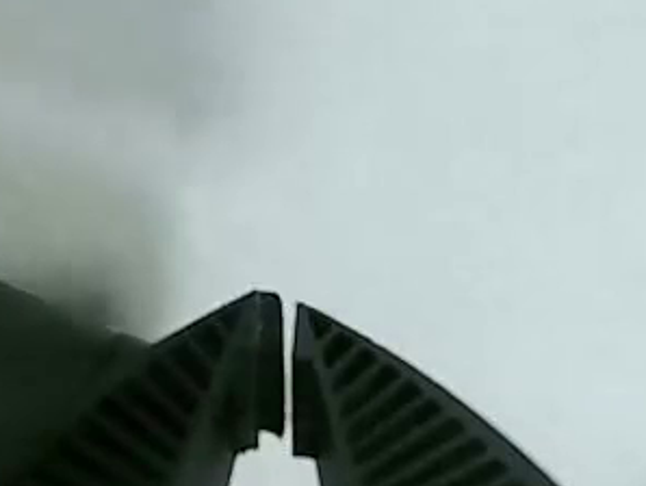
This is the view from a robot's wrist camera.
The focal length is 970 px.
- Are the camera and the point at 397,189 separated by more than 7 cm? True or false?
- True
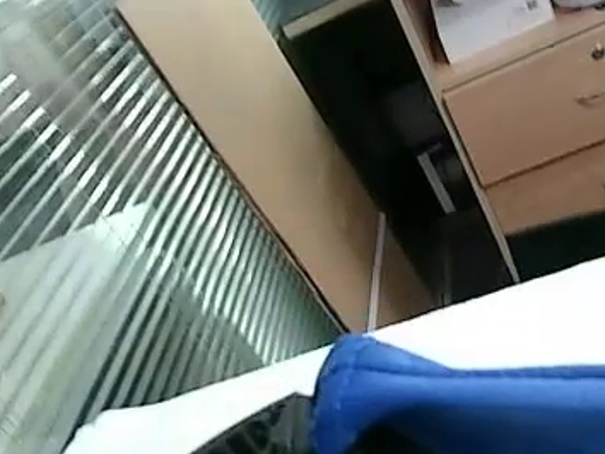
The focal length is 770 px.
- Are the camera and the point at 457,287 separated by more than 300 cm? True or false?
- False
